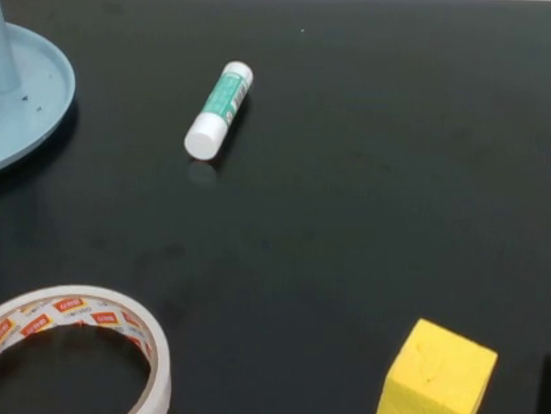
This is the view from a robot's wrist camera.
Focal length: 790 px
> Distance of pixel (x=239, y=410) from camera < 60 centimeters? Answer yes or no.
yes
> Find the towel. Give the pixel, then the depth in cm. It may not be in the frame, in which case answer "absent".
absent
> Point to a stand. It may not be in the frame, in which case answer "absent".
(x=40, y=103)
